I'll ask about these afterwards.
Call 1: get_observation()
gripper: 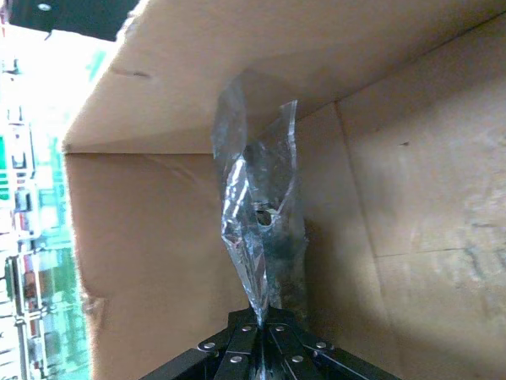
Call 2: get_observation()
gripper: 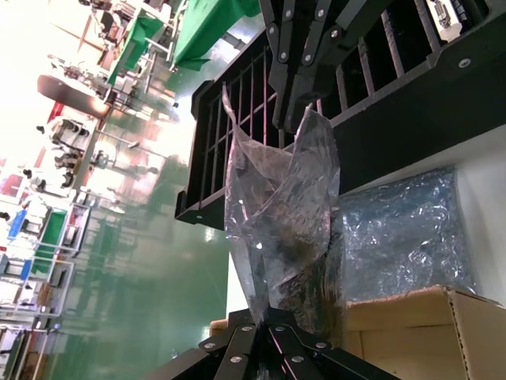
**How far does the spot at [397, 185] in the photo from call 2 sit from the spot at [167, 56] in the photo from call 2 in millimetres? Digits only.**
5647

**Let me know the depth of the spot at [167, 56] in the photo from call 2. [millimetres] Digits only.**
5413

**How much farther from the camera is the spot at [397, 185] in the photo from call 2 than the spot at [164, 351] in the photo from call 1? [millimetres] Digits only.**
227

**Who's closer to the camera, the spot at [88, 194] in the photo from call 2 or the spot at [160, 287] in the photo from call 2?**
spot at [160, 287] in the photo from call 2

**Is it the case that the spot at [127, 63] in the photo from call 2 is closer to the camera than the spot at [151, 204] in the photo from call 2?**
no

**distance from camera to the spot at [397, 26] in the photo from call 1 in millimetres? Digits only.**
157

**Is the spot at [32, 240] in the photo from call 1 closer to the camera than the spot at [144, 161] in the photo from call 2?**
no

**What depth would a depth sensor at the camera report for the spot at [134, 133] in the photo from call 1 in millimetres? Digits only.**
223

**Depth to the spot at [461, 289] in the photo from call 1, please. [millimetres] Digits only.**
190

